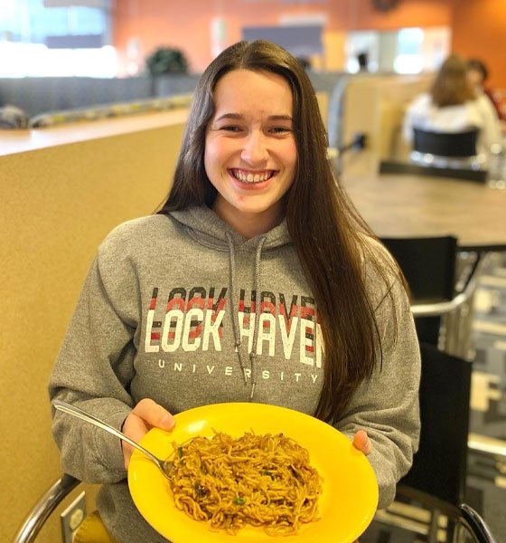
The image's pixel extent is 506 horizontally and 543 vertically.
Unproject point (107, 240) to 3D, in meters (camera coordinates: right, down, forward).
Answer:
(-0.27, -0.06, 1.13)

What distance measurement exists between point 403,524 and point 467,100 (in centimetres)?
356

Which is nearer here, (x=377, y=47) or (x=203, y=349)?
(x=203, y=349)

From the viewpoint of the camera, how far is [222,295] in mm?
1090

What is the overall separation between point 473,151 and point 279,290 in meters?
3.80

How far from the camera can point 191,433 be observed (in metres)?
0.95

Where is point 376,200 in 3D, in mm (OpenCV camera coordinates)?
(489, -281, 2406)

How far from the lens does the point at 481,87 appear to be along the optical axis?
19.5 ft

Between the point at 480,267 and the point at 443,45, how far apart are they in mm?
8814

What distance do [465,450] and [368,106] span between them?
151 inches

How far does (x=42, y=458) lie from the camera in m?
1.47

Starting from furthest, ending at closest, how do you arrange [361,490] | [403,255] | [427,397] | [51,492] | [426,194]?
1. [426,194]
2. [403,255]
3. [427,397]
4. [51,492]
5. [361,490]

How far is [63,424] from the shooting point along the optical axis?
3.38ft

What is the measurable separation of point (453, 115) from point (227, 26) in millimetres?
7228

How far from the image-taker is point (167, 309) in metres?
1.06

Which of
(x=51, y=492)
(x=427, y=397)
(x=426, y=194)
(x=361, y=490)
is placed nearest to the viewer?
(x=361, y=490)

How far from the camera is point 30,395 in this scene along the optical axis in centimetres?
141

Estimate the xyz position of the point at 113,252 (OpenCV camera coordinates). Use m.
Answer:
(-0.25, -0.03, 1.10)

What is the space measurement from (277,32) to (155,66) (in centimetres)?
450

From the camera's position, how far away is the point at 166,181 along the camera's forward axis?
2.06 metres

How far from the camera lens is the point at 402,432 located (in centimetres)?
107

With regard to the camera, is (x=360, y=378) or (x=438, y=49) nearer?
(x=360, y=378)

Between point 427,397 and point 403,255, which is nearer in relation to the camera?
point 427,397
